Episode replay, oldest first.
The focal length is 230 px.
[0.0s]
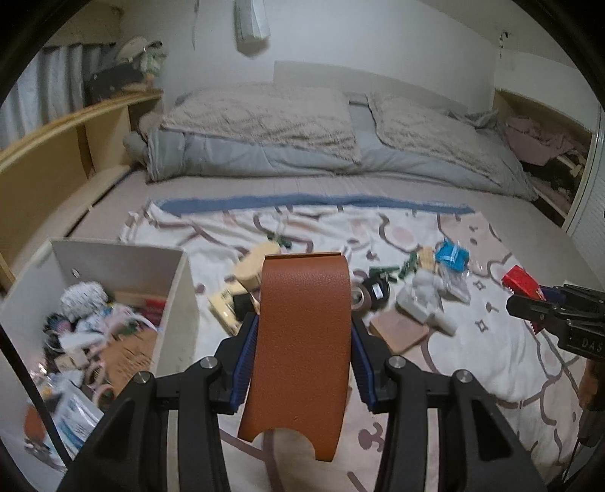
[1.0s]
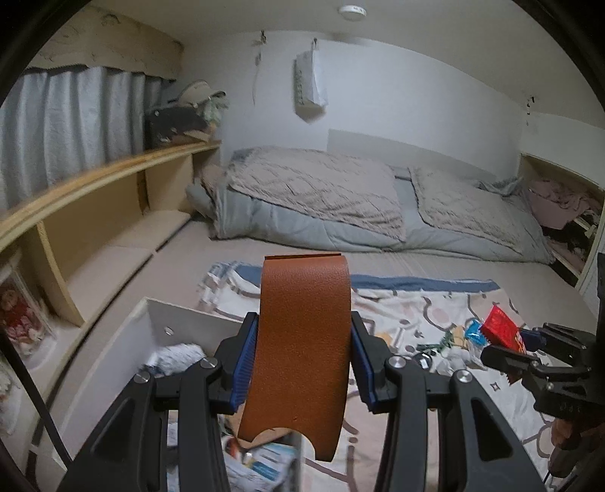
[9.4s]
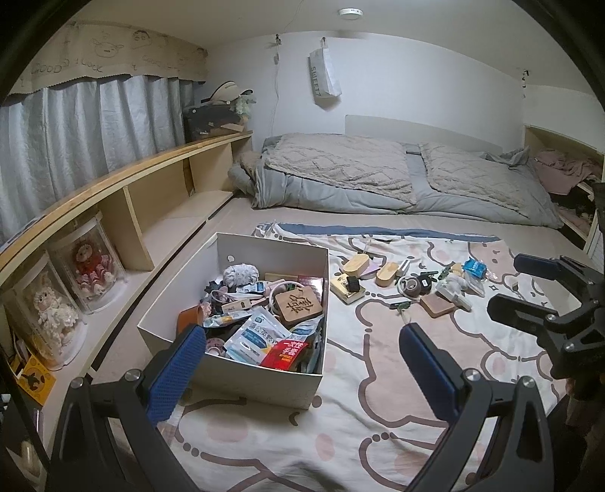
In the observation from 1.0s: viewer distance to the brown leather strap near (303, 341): 0.10 m.
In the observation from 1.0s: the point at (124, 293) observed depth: 0.47 m.
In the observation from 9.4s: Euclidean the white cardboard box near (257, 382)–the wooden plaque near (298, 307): 0.18 m.
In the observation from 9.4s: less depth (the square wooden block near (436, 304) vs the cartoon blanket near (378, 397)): The cartoon blanket.
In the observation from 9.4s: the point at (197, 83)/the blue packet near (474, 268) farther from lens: The point at (197, 83).
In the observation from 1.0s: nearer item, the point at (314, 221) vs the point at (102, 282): The point at (102, 282).
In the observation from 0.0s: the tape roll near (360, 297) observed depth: 0.31 m.
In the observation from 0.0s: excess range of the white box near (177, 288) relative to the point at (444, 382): 0.13 m.
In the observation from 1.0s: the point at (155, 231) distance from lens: 0.73 m.
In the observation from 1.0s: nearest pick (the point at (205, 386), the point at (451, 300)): The point at (205, 386).
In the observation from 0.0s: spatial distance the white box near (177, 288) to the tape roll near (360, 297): 0.23 m.
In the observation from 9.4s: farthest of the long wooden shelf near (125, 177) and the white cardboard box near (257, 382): The long wooden shelf.
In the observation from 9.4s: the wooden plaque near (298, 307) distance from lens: 0.42 m.
